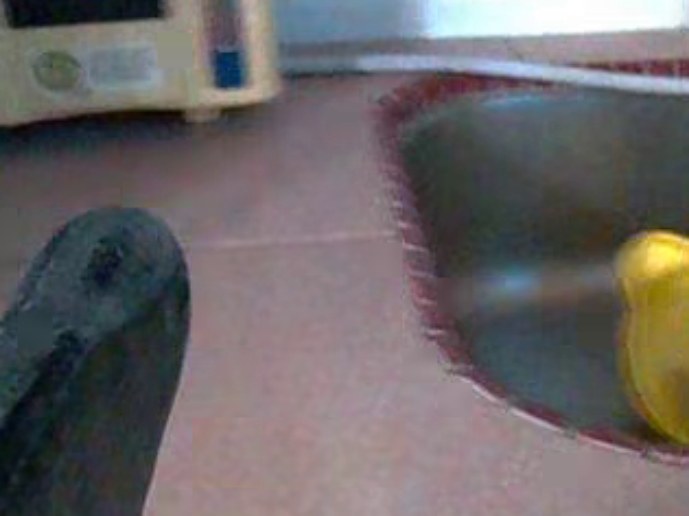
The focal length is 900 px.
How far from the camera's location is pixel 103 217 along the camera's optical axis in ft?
0.318

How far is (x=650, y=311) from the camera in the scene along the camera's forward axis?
450 mm

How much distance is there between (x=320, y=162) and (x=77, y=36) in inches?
4.81

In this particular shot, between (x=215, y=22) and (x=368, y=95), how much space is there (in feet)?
0.371

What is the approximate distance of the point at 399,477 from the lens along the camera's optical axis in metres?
0.237

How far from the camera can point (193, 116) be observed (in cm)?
45.8

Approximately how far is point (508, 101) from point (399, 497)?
338 millimetres

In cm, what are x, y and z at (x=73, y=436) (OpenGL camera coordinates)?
(-2.1, -1.4, -7.1)

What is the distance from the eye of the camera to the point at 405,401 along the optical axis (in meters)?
0.264

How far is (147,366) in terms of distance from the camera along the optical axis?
0.087 metres

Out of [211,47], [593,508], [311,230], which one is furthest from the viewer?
[211,47]

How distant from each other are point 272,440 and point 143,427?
16.8cm

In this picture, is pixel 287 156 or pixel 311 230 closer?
pixel 311 230

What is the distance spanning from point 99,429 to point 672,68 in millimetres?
524

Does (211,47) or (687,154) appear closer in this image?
(211,47)

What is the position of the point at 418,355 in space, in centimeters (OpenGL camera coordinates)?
(2.5, -3.1, -28.5)

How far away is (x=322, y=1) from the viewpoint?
0.565 meters

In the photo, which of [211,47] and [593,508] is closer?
[593,508]

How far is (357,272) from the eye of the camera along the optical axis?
333 mm

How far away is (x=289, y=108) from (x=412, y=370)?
0.784 ft

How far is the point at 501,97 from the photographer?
0.518 m

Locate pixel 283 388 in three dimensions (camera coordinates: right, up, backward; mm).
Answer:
(-18, -40, -273)

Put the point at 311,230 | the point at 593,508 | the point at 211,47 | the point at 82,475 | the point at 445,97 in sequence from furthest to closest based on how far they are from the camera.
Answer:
the point at 445,97 → the point at 211,47 → the point at 311,230 → the point at 593,508 → the point at 82,475
